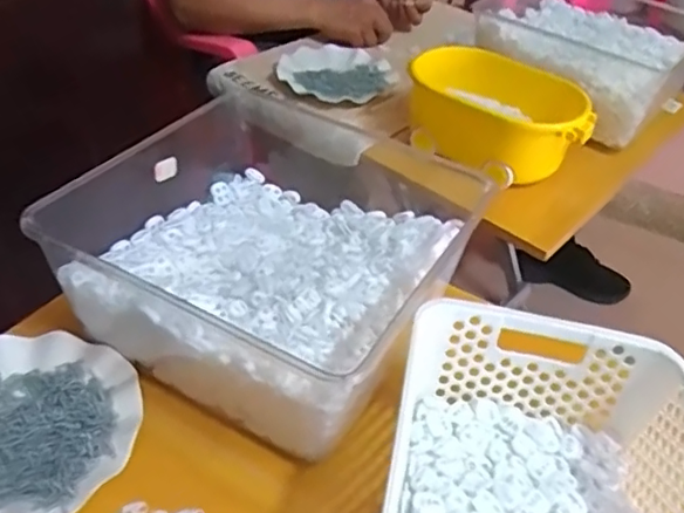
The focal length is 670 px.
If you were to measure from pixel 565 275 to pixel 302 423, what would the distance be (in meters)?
1.10

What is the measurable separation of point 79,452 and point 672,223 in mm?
1617

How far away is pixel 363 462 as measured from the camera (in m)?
0.55

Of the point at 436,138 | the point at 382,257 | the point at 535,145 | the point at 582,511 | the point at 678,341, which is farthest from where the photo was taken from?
the point at 678,341

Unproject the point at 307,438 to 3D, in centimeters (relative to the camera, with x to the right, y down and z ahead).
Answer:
(-2.6, 13.7, 50.6)

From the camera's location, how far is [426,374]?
0.57 meters

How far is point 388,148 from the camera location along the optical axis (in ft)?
2.94

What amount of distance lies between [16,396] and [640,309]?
133.5cm

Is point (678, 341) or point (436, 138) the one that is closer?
point (436, 138)

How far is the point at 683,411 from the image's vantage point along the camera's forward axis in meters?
0.48

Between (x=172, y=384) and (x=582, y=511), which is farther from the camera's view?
(x=172, y=384)

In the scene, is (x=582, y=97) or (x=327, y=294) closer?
(x=327, y=294)

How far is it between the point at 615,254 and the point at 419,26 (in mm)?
699

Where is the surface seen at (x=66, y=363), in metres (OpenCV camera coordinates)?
(-0.236, 0.092, 0.575)

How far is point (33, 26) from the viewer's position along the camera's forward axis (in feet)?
2.61

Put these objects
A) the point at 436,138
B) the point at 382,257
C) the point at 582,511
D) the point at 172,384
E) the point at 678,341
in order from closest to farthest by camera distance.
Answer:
the point at 582,511
the point at 172,384
the point at 382,257
the point at 436,138
the point at 678,341

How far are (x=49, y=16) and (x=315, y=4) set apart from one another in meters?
0.49

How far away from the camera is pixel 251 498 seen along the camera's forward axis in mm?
507

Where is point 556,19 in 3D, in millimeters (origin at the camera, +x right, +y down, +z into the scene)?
(362, -399, 1132)

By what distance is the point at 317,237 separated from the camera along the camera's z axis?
67.6 cm

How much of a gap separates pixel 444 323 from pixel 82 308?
0.30 m

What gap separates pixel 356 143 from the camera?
3.007ft

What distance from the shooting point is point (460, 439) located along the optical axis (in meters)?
0.54
